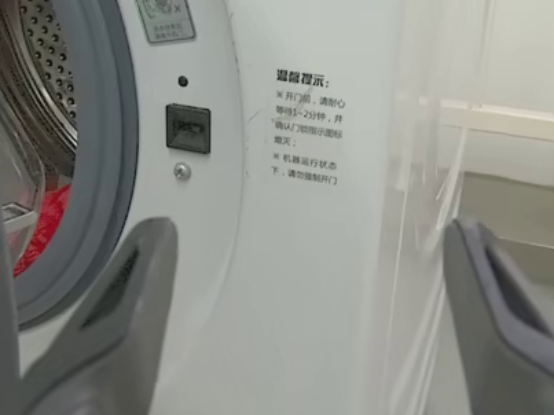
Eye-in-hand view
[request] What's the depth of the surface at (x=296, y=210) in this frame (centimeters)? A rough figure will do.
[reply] ~28 cm
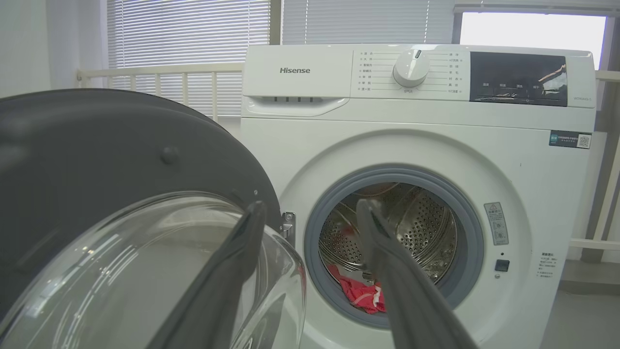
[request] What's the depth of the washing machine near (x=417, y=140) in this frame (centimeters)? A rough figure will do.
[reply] ~39 cm
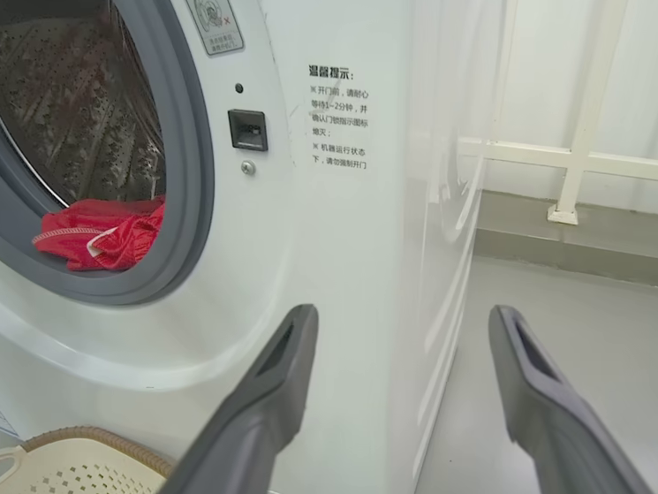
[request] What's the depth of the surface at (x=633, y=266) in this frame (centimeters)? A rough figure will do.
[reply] ~79 cm
